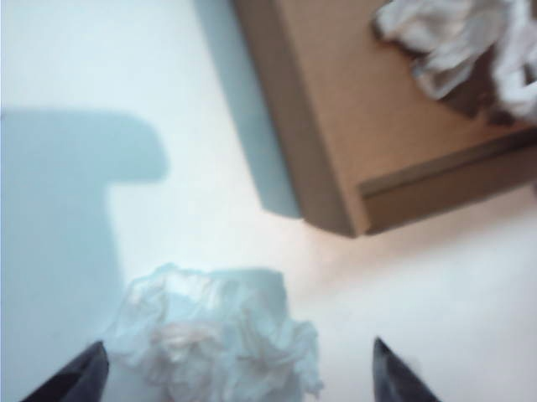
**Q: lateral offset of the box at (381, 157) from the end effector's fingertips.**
Right: 55 millimeters

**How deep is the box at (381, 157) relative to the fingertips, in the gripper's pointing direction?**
92 millimeters

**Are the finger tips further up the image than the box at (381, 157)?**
No

